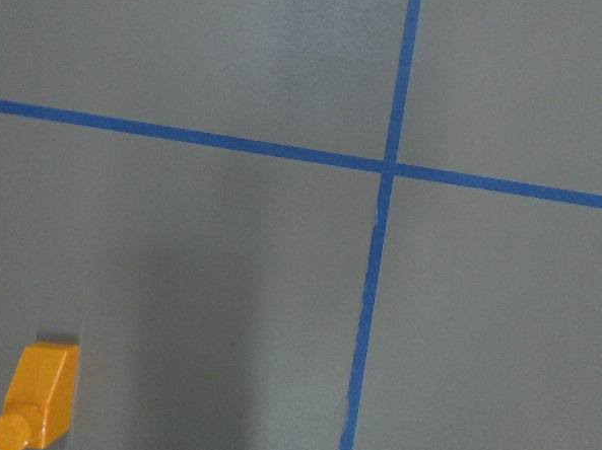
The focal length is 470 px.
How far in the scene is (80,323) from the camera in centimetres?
35.6

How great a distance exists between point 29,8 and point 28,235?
0.586 feet

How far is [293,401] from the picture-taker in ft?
1.165

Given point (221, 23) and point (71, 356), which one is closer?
point (71, 356)

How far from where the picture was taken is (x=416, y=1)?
14.52 inches

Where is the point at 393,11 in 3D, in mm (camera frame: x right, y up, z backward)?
(73, 169, -368)

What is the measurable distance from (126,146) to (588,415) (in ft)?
1.344

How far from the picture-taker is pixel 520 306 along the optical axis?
360 millimetres

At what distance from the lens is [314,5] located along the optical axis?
36.8 cm

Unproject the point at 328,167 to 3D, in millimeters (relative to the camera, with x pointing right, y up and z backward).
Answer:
(21, 44, -363)

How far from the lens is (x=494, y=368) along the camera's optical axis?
0.358m

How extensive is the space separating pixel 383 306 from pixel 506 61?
0.216m

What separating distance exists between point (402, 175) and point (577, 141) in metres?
0.141

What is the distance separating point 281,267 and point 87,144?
177 mm

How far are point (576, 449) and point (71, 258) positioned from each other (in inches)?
16.16

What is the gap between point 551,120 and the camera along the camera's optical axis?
36.6cm

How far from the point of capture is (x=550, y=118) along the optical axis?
366 millimetres

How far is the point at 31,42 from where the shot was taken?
1.197 ft

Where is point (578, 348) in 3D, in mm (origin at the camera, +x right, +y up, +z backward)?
(213, -95, -359)
